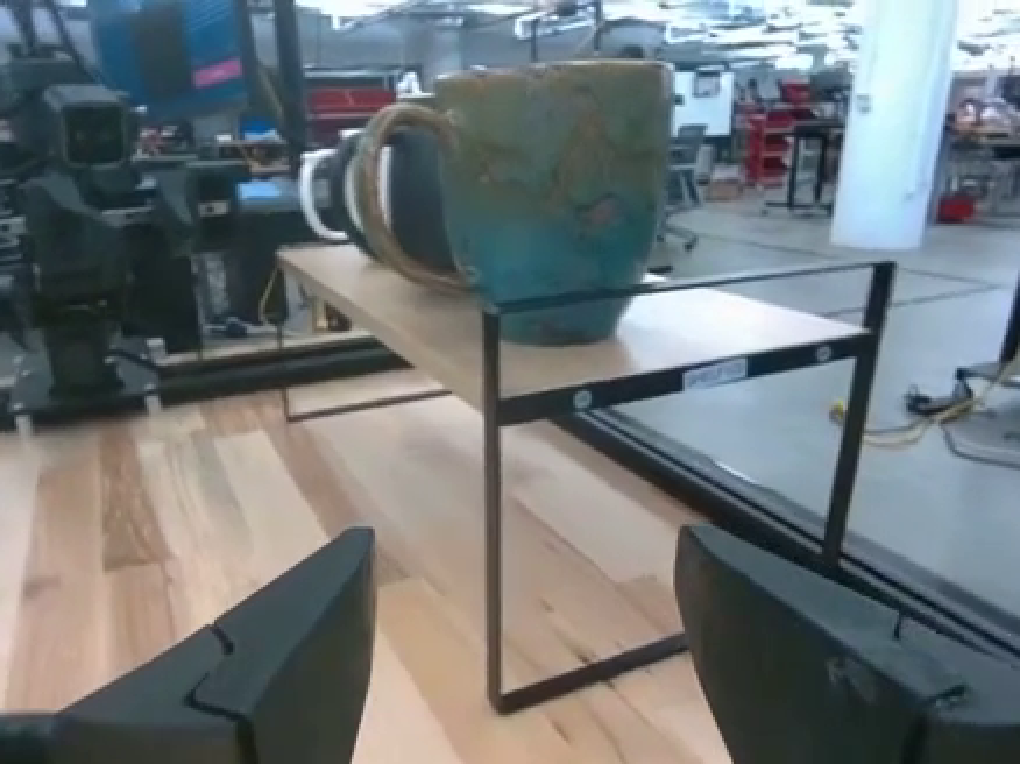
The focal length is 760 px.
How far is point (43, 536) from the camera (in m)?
0.492
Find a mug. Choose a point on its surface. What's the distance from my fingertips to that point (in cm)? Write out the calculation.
Where the fingertips would meet: at (527, 551), depth: about 10.9 cm
Mug: at (548, 129), depth: about 28.8 cm
Ahead = object depth - fingertip depth = 28.8 - 10.9 = 17.9 cm
Right of the fingertips: about 2.5 cm
Down from the fingertips: about -13.1 cm
Total distance = sqrt(ahead^2 + right^2 + down^2) = sqrt(17.9^2 + 2.5^2 + (-13.1)^2) = 22.3 cm
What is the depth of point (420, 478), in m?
0.563
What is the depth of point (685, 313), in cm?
39.2
